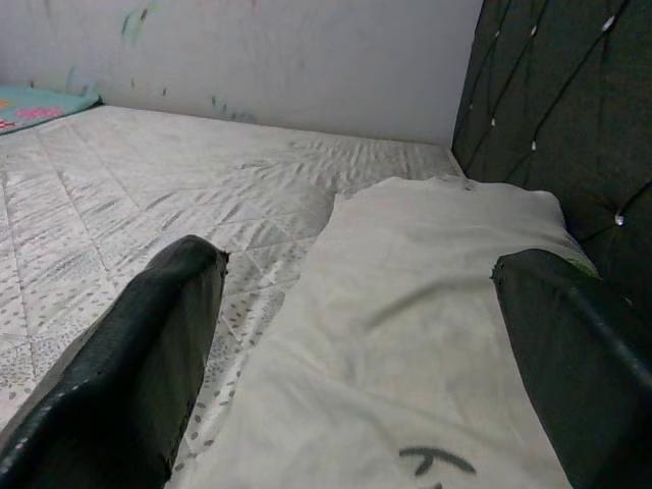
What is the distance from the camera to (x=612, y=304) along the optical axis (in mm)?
72

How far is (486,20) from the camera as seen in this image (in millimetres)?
1104

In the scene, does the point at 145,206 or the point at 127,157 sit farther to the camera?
the point at 127,157

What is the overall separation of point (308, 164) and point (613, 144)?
0.73m

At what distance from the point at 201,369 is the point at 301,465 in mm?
155

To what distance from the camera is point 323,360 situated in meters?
0.26

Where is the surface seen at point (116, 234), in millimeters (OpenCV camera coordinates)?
(-331, -8, 664)

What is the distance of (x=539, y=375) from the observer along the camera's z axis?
0.09 metres

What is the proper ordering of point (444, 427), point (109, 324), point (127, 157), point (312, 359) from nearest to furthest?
point (109, 324), point (444, 427), point (312, 359), point (127, 157)

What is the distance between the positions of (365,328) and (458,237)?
158 millimetres

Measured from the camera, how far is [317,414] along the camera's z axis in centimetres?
23.2

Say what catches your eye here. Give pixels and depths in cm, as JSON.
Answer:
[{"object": "pillow", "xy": [427, 306], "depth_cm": 28.7}]

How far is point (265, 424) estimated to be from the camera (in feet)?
0.81

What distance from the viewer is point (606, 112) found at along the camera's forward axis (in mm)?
479

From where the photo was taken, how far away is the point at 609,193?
0.45 m

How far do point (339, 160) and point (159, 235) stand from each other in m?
0.60

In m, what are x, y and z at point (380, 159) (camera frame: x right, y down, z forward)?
(0.158, -0.228, 1.184)

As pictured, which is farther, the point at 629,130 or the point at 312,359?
the point at 629,130
